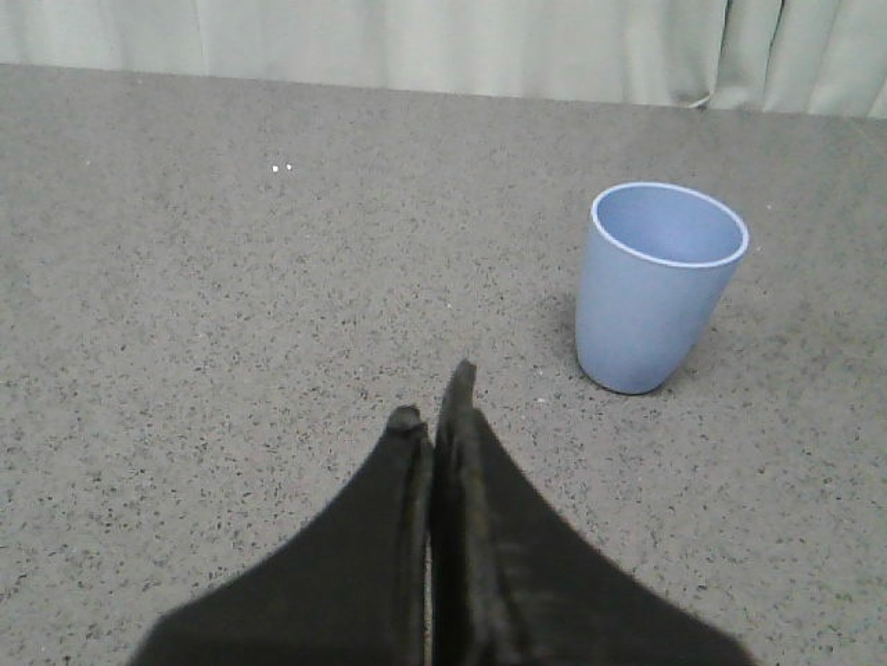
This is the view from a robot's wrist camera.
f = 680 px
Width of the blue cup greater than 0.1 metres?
No

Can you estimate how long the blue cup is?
0.119 metres

